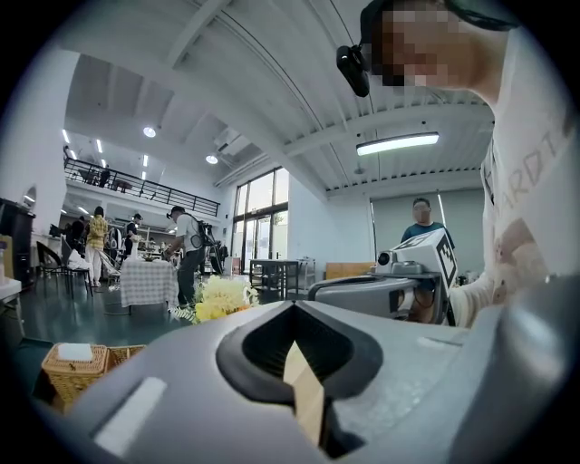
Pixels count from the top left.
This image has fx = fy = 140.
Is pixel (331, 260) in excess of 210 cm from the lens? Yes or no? Yes.
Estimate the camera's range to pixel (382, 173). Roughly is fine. 256 cm.
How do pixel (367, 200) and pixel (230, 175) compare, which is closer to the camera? Pixel (367, 200).
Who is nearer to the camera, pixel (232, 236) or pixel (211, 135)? Pixel (211, 135).
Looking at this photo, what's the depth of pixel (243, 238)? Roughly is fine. 552 cm.
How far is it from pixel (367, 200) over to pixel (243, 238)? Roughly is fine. 469 cm.
